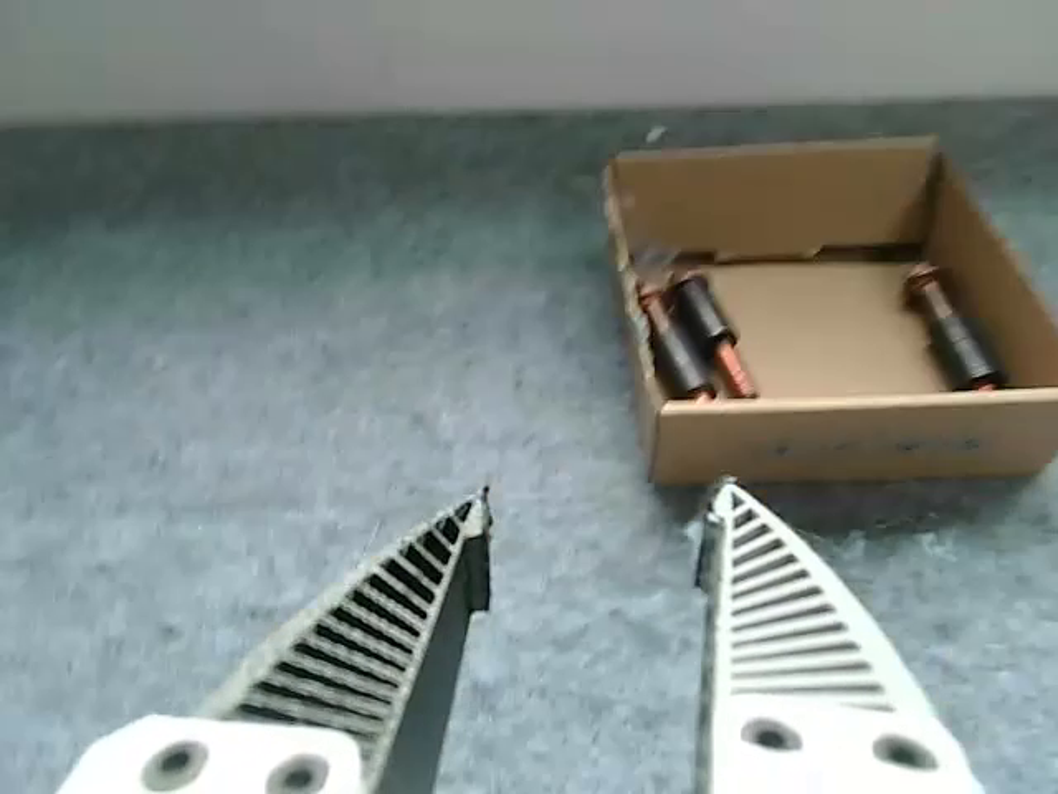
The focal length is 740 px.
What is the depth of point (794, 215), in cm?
35.4
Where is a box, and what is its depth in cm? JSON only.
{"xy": [860, 449], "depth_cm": 26.8}
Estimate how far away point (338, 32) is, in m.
0.439
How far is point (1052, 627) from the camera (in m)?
0.249
